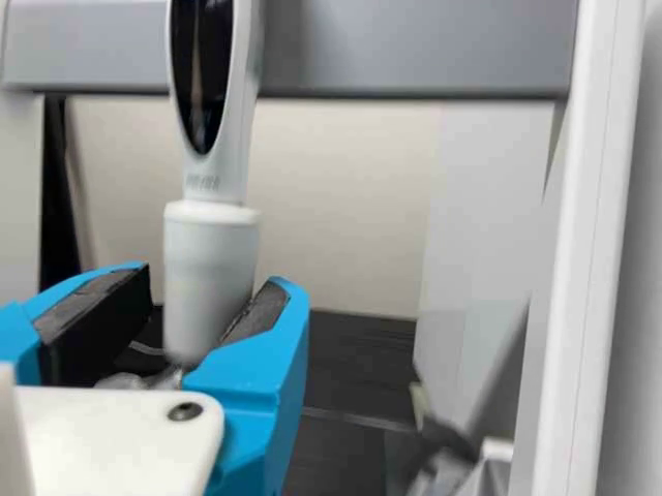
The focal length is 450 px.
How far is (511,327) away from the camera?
27.0 centimetres

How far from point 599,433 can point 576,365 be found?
0.025m

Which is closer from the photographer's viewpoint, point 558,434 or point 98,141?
point 558,434

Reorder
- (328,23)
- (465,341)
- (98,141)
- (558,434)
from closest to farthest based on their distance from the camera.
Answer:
(558,434)
(328,23)
(465,341)
(98,141)

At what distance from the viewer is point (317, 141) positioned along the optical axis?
0.852 meters

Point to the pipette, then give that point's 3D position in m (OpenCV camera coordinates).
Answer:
(212, 186), at (-0.042, -0.022, 0.161)

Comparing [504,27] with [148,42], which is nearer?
[504,27]

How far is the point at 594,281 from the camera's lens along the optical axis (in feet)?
0.496

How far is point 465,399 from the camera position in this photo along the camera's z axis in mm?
343

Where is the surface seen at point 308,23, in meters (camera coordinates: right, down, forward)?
(-0.009, -0.089, 0.178)

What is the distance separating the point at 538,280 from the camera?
0.170 meters

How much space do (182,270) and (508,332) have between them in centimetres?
20.4

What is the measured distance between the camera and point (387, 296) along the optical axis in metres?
0.877

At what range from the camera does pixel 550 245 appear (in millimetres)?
160

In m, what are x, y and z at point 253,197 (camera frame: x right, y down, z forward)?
(-0.156, -0.104, 0.914)

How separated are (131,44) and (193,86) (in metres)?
0.063

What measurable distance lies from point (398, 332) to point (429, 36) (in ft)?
1.814

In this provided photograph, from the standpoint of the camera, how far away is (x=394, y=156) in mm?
817
